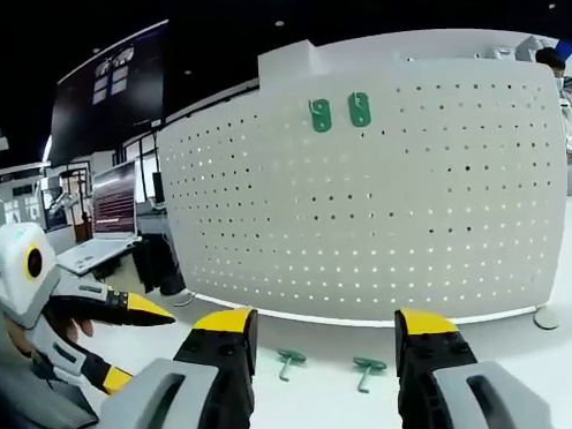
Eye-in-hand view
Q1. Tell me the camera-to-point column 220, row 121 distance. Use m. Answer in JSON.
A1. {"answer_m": 0.374}

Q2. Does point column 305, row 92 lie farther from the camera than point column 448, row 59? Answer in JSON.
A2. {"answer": true}

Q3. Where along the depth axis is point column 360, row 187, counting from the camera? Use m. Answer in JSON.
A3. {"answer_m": 0.297}

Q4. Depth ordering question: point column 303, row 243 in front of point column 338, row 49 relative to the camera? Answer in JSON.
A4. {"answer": true}

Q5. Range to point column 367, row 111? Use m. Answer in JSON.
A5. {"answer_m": 0.268}

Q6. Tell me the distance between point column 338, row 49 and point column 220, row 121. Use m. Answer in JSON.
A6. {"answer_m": 2.873}

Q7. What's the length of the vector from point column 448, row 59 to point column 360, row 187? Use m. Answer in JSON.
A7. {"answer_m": 0.206}

